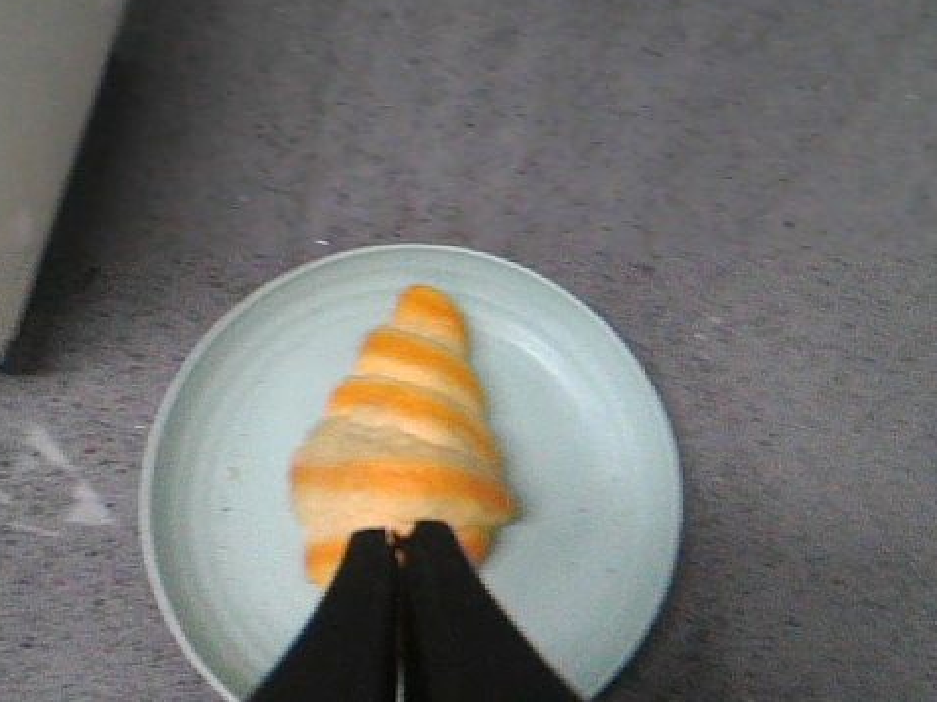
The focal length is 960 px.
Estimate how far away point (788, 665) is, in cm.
36.3
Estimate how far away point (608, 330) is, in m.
0.39
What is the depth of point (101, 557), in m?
0.37
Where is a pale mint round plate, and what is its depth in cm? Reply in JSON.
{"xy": [578, 568], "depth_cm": 37.2}
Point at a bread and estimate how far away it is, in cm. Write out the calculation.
Pixel: (397, 454)
Edge pixels: (295, 456), (486, 415)
Span in pixels = √((486 − 295)² + (456 − 415)²) = 195 px
Real span ≈ 7.4 cm
Depth = focal length × real span ÷ span in pixels = 960 × 7.4 ÷ 195 = 36.4 cm
